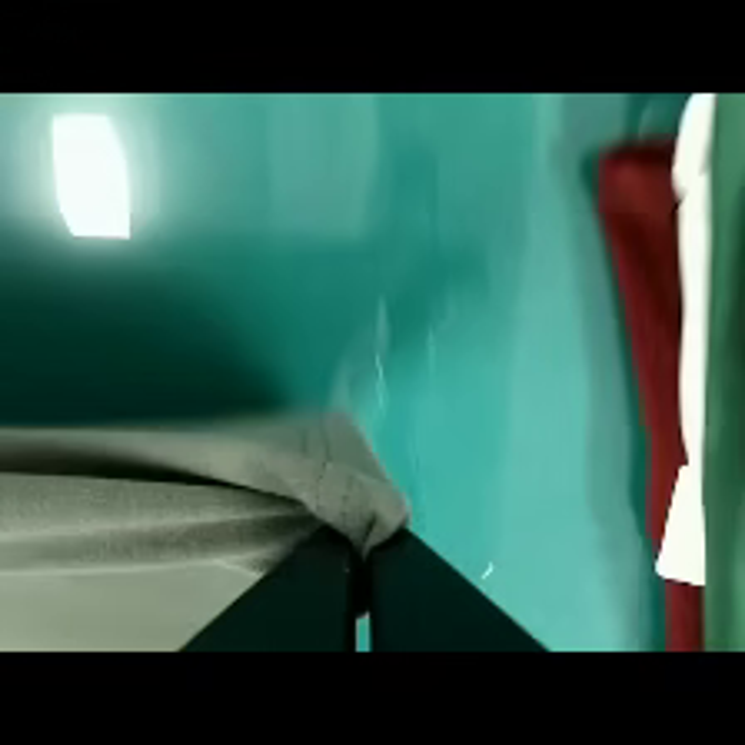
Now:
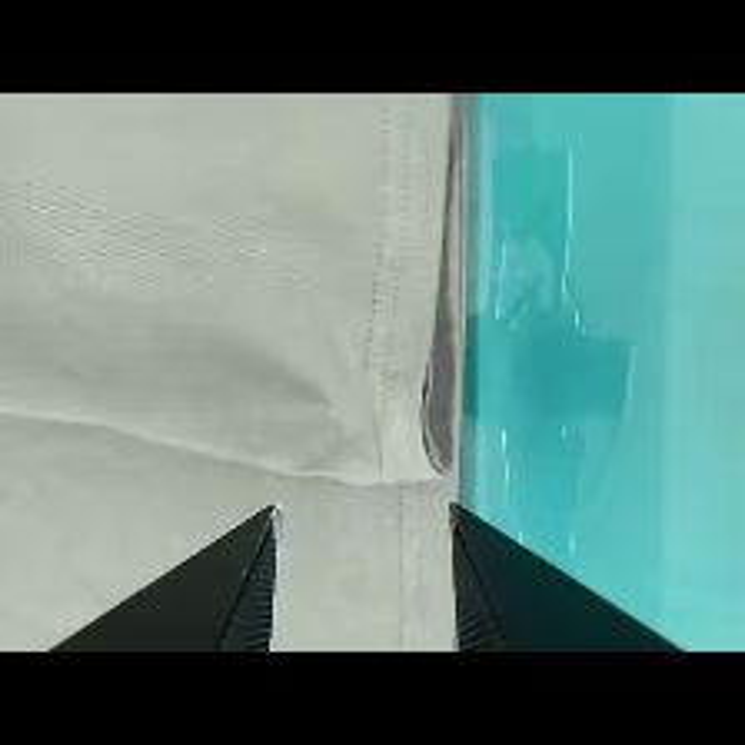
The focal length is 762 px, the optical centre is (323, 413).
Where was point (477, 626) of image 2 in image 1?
on the gripper
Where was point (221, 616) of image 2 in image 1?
on the gripper
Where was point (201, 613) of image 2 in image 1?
on the gripper
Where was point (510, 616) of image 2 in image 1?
on the gripper
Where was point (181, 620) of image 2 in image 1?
on the gripper
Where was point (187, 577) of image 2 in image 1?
on the gripper
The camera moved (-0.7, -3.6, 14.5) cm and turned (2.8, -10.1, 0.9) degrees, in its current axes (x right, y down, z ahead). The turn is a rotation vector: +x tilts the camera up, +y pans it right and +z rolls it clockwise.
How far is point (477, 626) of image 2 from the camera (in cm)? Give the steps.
Match in image 1: it moves with the camera, so can't triangulate
Depth by eye ≈ 14.1 cm
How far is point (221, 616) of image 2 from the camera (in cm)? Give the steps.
Match in image 1: it moves with the camera, so can't triangulate
Depth by eye ≈ 12.1 cm
